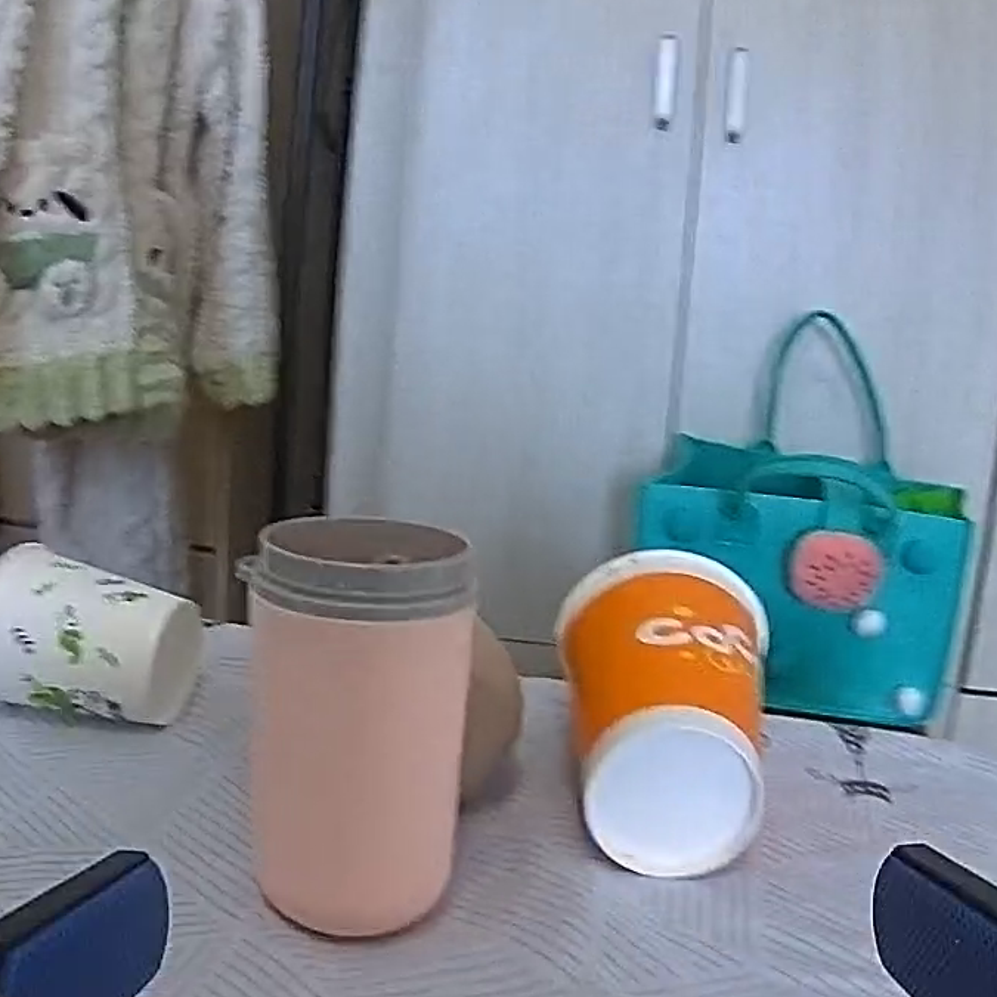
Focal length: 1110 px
(1) Is a rightward sweep from the image centre the one that risks meeting the orange paper cup? Format: JSON
Solution: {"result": "yes"}
(2) Were the photo reflected across its horizontal midline, where would the teal bag at (852, 557) end up, right or left? Format: JSON
Solution: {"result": "right"}
(3) In standard image coordinates, is the x value of the orange paper cup greater than half the image width? Format: JSON
Solution: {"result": "yes"}
